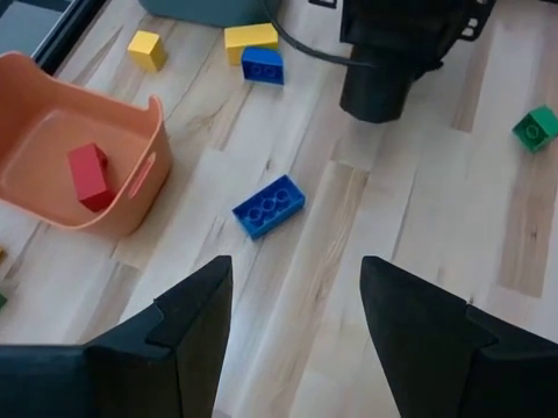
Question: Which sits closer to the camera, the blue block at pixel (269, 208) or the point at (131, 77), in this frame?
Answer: blue block at pixel (269, 208)

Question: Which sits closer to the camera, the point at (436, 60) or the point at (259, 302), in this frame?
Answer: point at (436, 60)

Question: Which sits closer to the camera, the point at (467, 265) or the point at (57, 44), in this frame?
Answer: point at (467, 265)

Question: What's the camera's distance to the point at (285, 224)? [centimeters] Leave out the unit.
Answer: 37.7

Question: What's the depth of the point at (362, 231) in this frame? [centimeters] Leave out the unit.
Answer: 37.2

